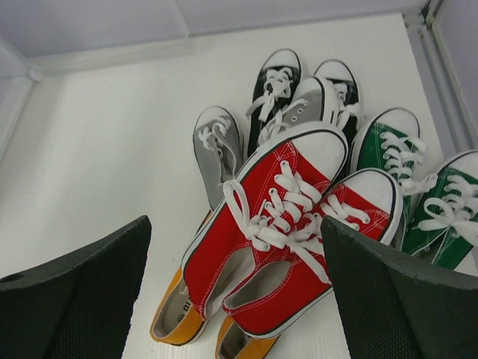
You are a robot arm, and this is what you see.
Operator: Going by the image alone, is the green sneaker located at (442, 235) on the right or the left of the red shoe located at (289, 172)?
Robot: right
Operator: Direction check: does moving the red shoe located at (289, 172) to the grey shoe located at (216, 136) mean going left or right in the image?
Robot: left
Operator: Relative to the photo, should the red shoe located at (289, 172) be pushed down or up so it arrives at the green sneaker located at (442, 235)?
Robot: down
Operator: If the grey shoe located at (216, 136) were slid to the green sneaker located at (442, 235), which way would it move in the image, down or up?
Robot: down
